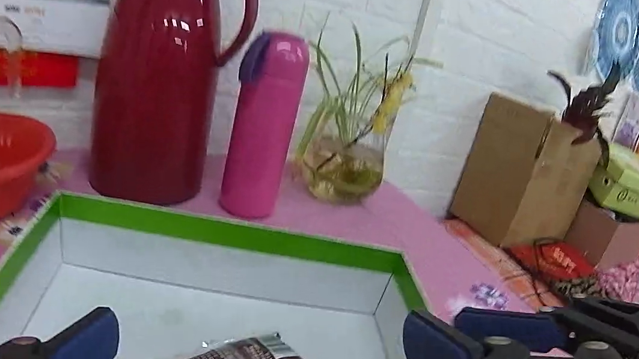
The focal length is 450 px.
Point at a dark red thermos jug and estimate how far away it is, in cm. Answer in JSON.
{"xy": [162, 56], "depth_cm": 41.3}
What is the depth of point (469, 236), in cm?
74.1
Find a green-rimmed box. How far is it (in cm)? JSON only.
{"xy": [185, 283], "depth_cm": 35.5}
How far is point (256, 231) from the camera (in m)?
0.335
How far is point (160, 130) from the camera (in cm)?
44.6
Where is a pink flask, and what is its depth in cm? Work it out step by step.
Position in the image: (272, 74)
Endpoints: (234, 118), (292, 132)
Span in the image = sqrt((292 - 234)^2 + (132 - 118)^2) = 60 px
Actual span: about 6.0 cm
Depth = focal length * actual span / span in the image = 450 * 6.0 / 60 = 45.0 cm
